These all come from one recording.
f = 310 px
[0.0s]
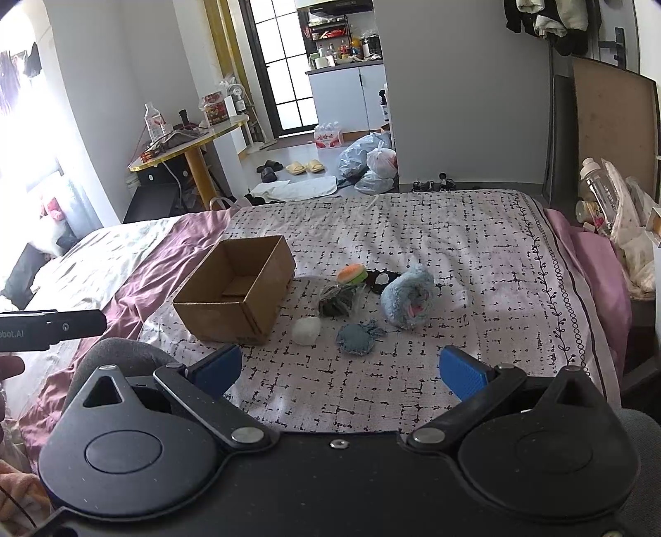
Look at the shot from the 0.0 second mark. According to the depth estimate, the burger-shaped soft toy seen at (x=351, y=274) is 54.8 cm from the camera.
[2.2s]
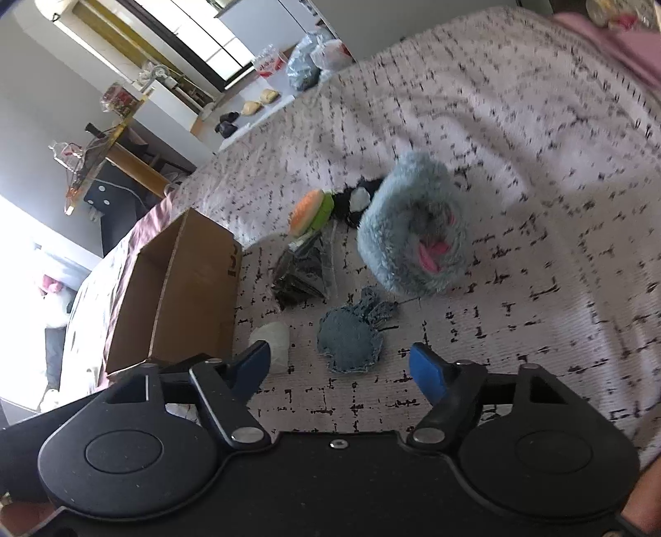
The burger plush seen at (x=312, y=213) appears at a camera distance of 30.2 cm.
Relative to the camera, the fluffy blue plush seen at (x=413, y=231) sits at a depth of 19.2 cm.
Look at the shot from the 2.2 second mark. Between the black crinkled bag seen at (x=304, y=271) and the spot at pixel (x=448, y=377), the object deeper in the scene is the black crinkled bag seen at (x=304, y=271).
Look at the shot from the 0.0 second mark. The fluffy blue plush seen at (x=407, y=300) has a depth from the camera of 43.5 cm.
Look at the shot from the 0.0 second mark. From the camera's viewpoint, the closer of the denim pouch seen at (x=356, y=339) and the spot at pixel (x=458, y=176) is the denim pouch seen at (x=356, y=339).
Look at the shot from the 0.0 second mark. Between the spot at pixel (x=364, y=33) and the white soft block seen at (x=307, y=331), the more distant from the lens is the spot at pixel (x=364, y=33).
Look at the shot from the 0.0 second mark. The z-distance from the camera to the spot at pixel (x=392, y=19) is 113.0 cm.
